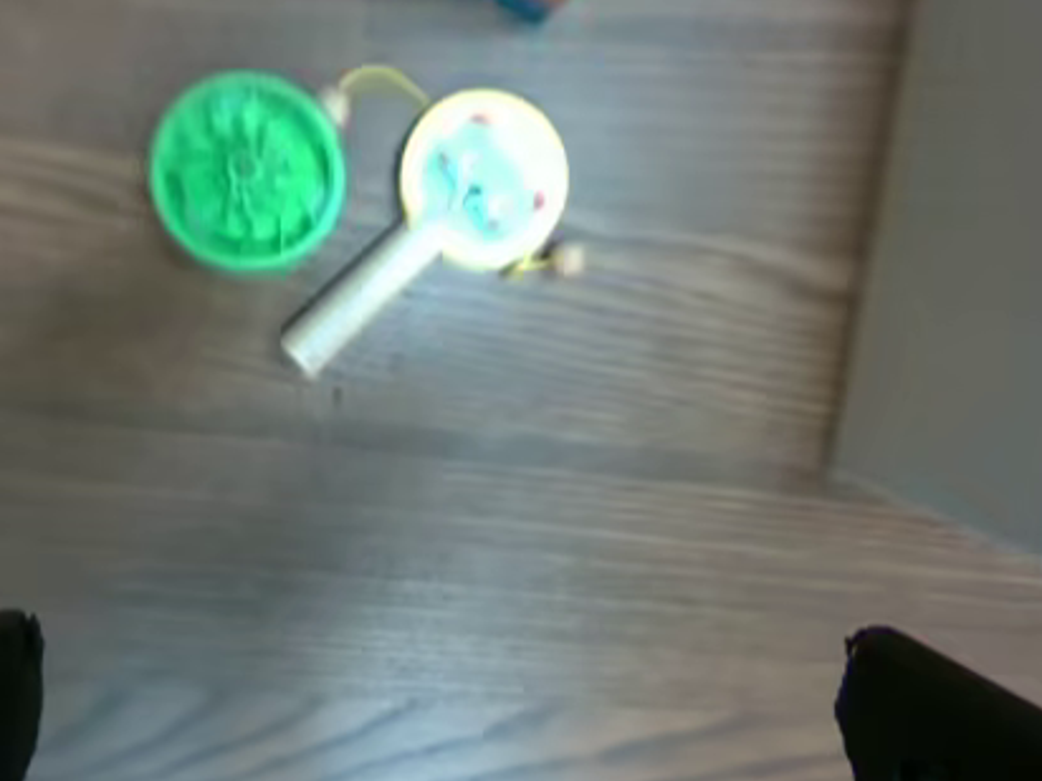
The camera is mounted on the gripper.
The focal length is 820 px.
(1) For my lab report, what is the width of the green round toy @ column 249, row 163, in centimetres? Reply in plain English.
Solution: The true width of the green round toy @ column 249, row 163 is 5.1 cm.
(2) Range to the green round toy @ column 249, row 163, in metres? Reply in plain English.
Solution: In camera coordinates, the green round toy @ column 249, row 163 has a depth of 0.220 m.
